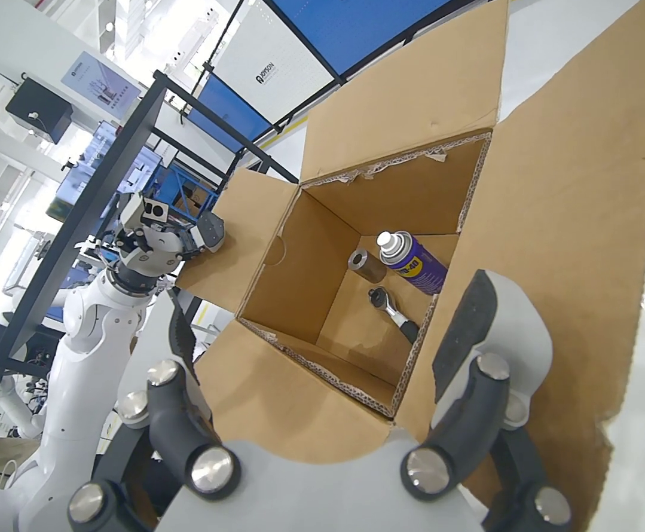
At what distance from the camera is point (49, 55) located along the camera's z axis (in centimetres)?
284.8

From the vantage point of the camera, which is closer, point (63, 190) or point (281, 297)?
point (281, 297)

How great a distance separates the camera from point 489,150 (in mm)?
210

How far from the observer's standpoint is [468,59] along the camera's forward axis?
0.239 metres

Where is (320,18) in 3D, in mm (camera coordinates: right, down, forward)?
(-28, -2031, 2281)

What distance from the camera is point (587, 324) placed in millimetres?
123

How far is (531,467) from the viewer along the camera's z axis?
71mm

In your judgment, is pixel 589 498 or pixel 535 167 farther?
pixel 535 167

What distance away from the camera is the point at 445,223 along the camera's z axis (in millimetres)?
378

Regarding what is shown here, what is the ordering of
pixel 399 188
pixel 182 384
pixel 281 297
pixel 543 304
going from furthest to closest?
pixel 281 297 → pixel 399 188 → pixel 543 304 → pixel 182 384

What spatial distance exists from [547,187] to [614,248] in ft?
0.174

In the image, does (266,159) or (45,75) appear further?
(45,75)

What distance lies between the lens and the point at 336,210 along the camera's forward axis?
1.612 feet

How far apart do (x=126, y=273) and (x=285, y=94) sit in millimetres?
3420

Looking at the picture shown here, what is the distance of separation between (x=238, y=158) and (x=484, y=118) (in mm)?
4417

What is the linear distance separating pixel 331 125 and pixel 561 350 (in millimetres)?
384

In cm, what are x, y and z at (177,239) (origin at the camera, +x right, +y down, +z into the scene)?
(-21.4, -3.2, 42.7)

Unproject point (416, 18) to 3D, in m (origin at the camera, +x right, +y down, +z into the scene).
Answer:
(0.701, -1.850, 2.041)

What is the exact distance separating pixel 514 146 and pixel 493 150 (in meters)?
0.017

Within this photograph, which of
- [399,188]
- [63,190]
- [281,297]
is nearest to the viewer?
[399,188]

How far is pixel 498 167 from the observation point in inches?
7.72

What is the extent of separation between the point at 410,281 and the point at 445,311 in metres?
0.162

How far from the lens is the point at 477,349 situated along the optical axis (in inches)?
3.09
